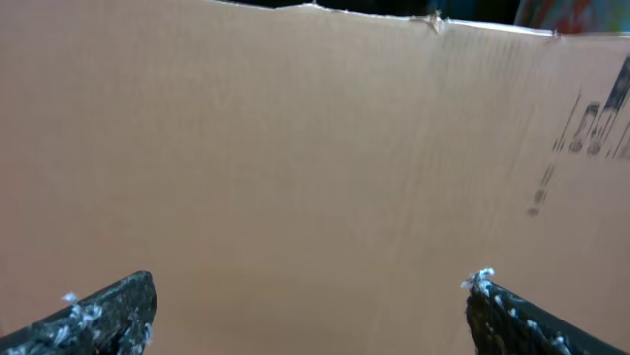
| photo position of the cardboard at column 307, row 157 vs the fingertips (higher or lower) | higher |
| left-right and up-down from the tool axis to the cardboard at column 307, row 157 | 1.2 centimeters left / 10.2 centimeters down |
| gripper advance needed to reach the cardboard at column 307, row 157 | 35.2 centimeters |
